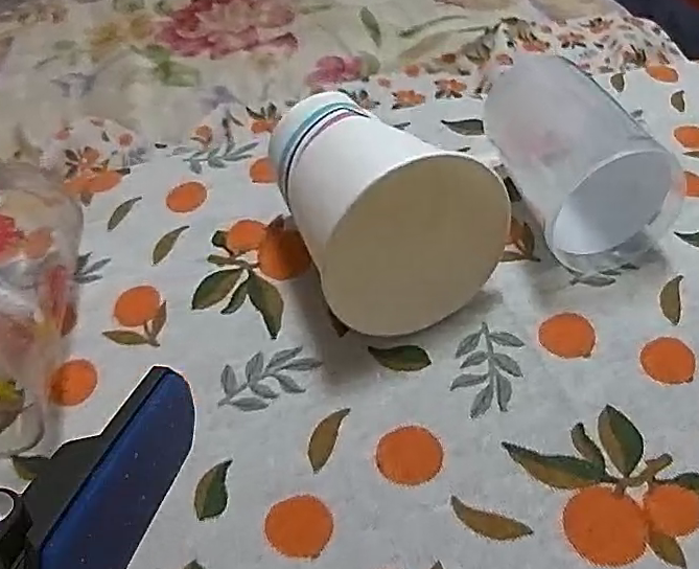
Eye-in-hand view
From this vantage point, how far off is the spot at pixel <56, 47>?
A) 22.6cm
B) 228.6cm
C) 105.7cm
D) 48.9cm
C
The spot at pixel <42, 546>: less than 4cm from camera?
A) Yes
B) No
B
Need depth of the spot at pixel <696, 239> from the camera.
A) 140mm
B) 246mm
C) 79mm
B
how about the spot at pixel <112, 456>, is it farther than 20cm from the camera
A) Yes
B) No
B
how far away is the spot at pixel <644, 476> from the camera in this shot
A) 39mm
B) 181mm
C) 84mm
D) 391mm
B
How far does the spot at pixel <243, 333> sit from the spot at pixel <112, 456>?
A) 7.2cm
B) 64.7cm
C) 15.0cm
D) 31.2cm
C
